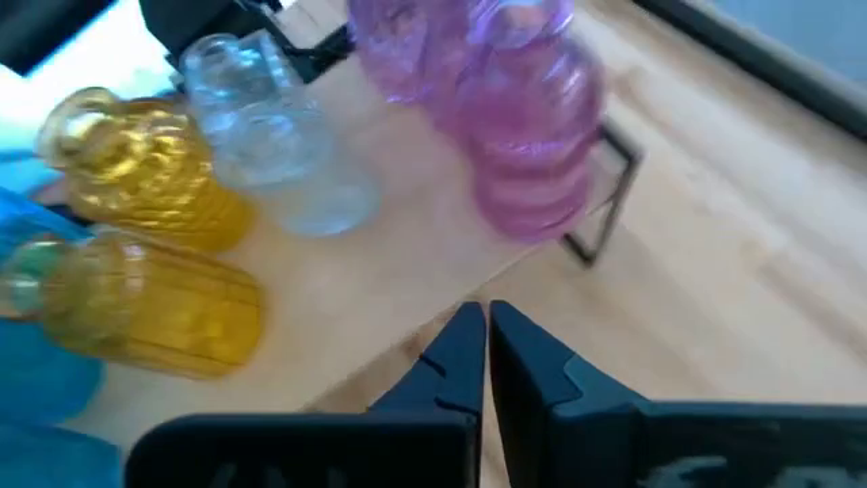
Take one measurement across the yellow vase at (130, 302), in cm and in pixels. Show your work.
Actual size ≈ 5.6 cm
Opposite edges: (117, 361), (145, 238)
Size in pixels = √((145 − 117)² + (361 − 238)²) = 126 px
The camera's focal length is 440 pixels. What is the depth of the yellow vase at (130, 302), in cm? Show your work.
Distance from the camera = focal length × actual size ÷ size in pixels = 440 × 5.6 ÷ 126 = 19.6 cm
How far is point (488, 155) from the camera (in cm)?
18.4
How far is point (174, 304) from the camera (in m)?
0.205
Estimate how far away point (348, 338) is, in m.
0.250
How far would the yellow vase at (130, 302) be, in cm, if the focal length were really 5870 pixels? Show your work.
Distance from the camera = focal length × actual size ÷ size in pixels = 5870 × 5.6 ÷ 126 = 260.9 cm
